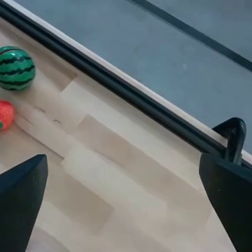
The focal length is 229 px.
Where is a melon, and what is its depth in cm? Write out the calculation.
Pixel: (12, 68)
Opposite edges: (8, 89), (17, 48)
Size in pixels = sqrt((17 - 8)^2 + (89 - 48)^2) = 42 px
True size: about 5.9 cm
Distance from the camera = focal length * true size / size in pixels = 229 * 5.9 / 42 = 32.2 cm
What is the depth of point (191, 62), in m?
1.49
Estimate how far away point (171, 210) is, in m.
0.31
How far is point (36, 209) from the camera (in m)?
0.09
